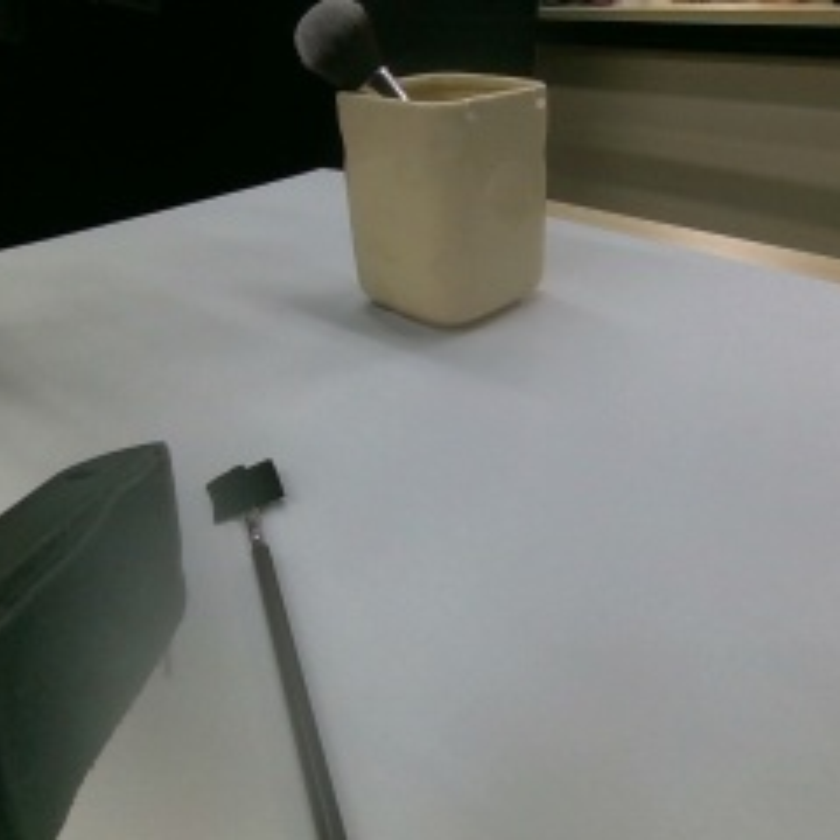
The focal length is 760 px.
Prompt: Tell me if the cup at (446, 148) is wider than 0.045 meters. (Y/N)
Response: Y

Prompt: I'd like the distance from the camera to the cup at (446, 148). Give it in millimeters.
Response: 331 millimeters

